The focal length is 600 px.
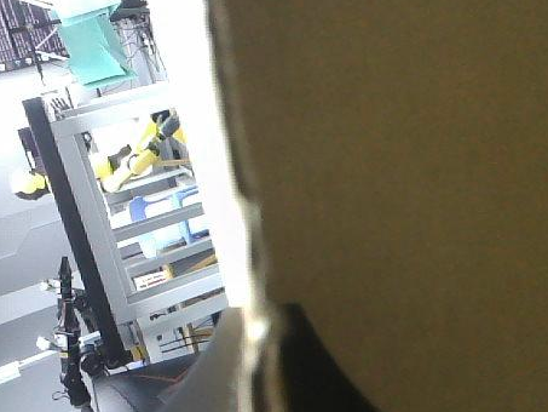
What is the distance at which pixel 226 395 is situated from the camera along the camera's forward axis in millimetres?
83

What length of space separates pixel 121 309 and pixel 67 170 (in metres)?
0.493

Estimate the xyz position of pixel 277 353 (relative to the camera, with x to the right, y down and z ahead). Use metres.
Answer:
(0.001, 0.024, 0.097)

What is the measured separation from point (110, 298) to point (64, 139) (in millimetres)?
488

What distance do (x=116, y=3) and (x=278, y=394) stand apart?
3.191 m

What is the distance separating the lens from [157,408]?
1501 mm

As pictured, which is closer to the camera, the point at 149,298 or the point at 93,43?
the point at 149,298

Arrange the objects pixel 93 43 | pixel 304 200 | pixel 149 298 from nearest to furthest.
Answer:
pixel 304 200
pixel 149 298
pixel 93 43

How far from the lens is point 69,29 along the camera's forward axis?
3.002 meters

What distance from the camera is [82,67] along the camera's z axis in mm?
3063

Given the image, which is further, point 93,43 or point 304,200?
point 93,43

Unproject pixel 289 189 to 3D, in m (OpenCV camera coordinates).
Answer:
(0.003, -0.003, 0.112)

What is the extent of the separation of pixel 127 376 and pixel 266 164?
1702 mm

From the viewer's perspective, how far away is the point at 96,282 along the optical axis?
1591 millimetres

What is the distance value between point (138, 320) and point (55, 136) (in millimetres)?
658

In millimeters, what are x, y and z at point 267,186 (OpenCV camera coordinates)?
(-1, -4, 110)

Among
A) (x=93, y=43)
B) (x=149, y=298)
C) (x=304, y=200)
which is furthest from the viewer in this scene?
(x=93, y=43)

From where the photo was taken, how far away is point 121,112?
1516mm

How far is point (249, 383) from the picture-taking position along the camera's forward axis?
89 millimetres

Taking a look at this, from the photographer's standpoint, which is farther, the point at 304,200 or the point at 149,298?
the point at 149,298

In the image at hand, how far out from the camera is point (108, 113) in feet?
4.945

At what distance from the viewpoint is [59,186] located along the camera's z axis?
4.708 feet

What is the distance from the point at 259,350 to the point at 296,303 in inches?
0.85
